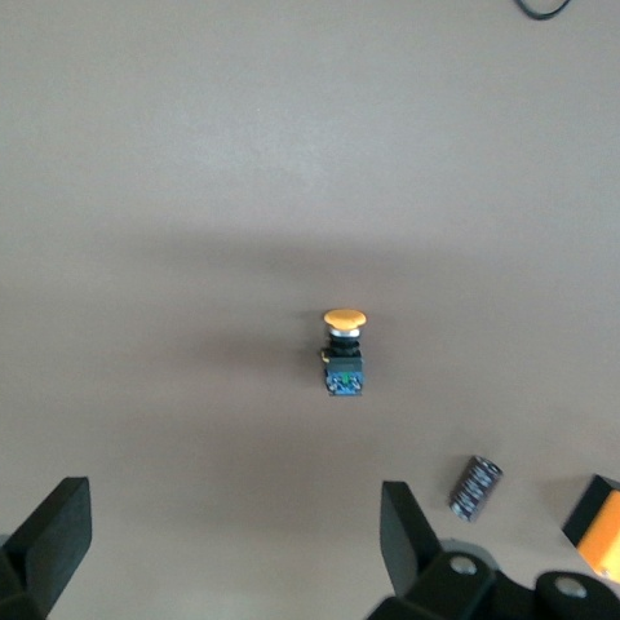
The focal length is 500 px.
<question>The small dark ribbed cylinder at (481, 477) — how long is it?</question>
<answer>6.7 centimetres</answer>
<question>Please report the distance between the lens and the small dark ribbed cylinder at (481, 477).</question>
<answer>50.6 centimetres</answer>
